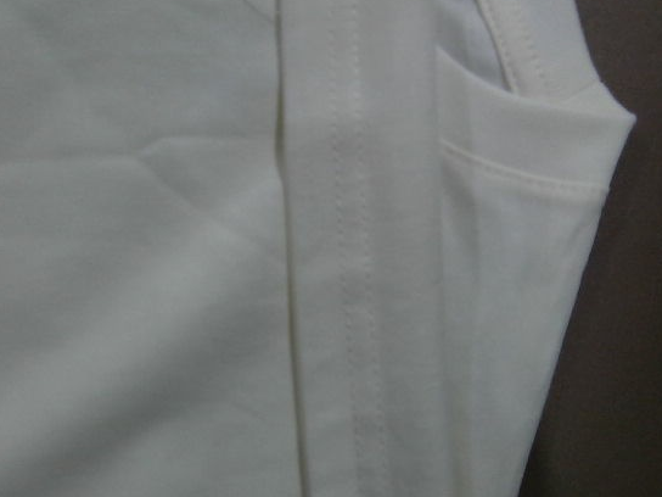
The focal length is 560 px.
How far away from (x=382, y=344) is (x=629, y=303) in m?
0.074

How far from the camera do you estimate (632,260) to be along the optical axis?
0.161m

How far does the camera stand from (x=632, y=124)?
0.161 metres

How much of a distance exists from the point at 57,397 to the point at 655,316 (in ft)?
0.538

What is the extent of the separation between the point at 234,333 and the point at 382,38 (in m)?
0.088

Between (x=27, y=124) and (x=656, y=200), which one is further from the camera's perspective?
(x=656, y=200)

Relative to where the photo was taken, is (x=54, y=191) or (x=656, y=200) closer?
(x=54, y=191)

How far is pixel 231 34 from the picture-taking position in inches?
5.87

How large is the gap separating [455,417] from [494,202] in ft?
0.197

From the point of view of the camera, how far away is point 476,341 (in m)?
0.153

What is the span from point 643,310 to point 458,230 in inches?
2.38

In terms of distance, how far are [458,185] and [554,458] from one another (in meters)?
0.081

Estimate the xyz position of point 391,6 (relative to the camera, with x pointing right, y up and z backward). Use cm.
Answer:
(1.6, 6.6, -15.4)

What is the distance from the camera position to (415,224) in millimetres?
153

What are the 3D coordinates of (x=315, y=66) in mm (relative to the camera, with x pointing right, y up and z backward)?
(-4, 48, -151)

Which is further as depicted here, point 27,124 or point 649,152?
point 649,152

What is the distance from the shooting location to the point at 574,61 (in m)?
0.160

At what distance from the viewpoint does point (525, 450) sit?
0.505ft

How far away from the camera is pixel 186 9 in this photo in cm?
14.8

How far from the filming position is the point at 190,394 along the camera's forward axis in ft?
0.471

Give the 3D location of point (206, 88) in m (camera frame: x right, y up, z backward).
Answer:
(-0.032, 0.042, -0.148)
